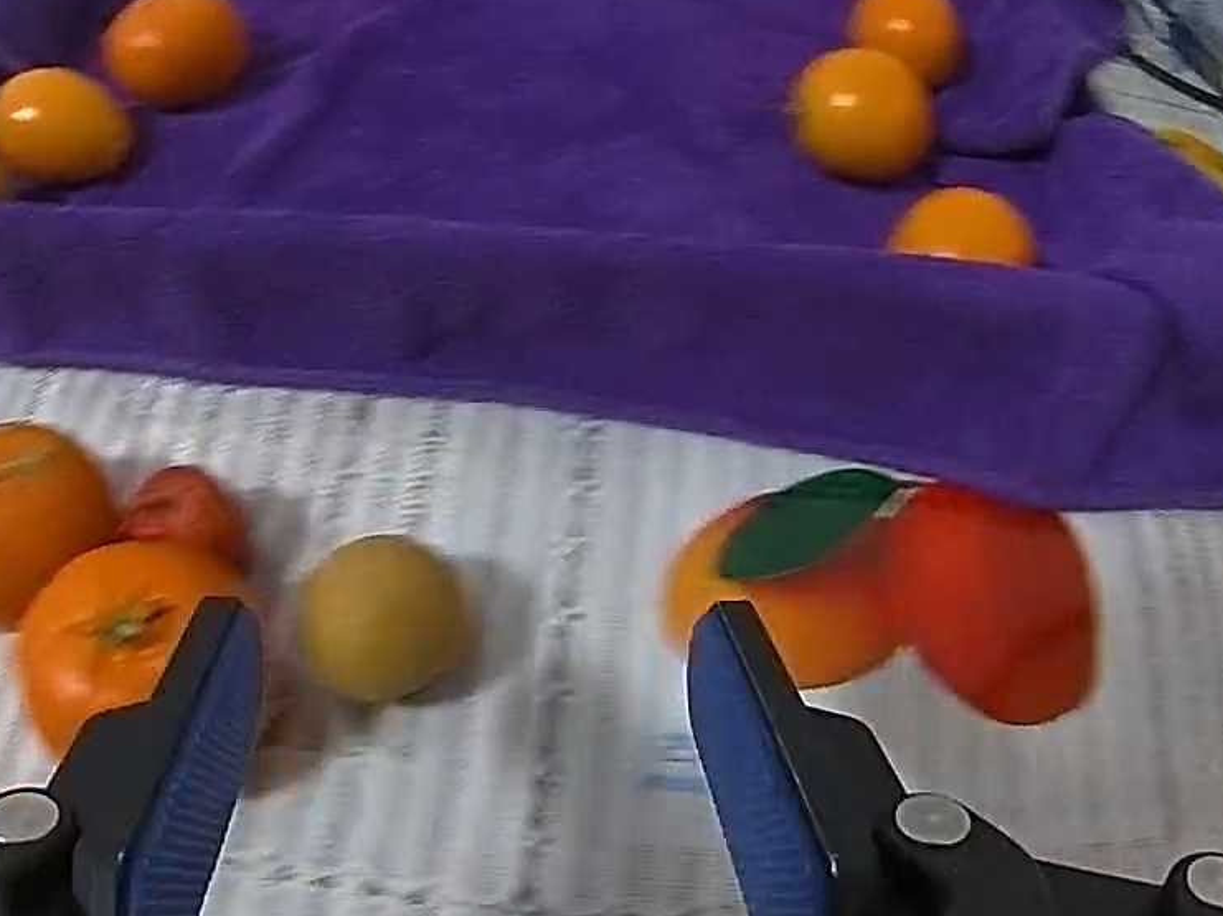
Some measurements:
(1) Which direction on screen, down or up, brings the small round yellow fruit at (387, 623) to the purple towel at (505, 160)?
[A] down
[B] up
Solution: [B] up
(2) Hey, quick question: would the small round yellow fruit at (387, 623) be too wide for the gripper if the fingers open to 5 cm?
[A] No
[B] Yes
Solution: [A] No
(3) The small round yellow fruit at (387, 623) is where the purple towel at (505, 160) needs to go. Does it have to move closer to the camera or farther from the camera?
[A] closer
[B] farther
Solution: [A] closer
